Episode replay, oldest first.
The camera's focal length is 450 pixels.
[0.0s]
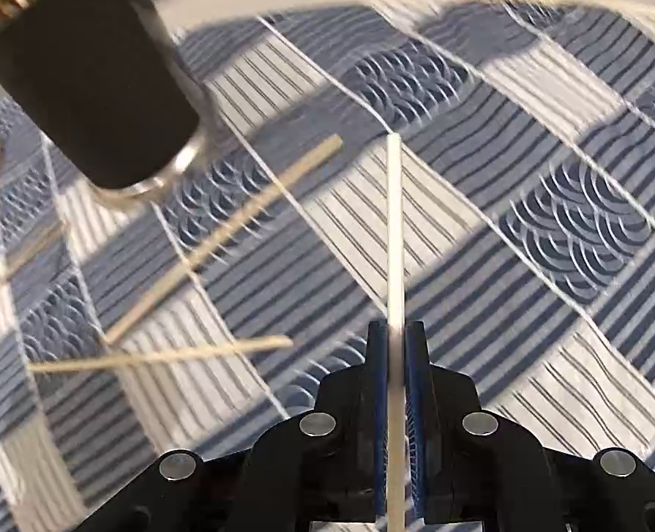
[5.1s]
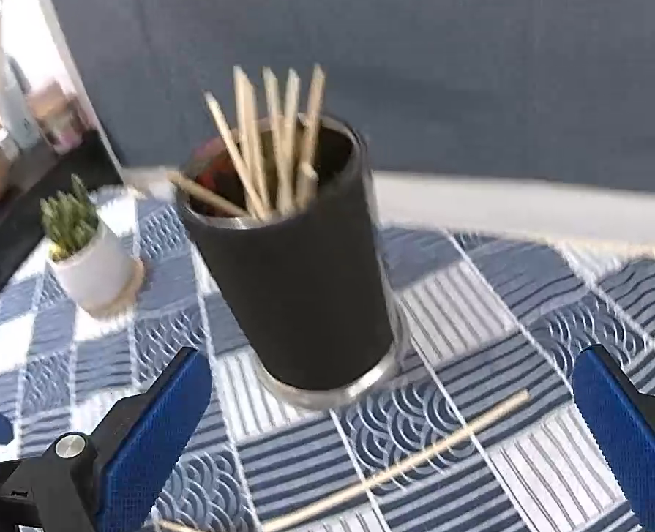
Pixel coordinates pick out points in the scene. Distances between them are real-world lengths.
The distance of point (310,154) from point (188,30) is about 27.3 centimeters.
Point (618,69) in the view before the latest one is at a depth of 24.3 centimeters.
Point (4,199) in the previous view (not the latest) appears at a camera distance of 33.4 centimeters.
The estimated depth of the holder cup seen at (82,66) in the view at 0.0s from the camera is 19.2 centimeters.
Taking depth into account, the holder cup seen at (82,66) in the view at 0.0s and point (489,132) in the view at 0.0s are 23.5 centimeters apart.
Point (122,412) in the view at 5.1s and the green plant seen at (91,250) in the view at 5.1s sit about 32.9 centimeters from each other.
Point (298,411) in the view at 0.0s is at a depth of 21.3 centimeters.
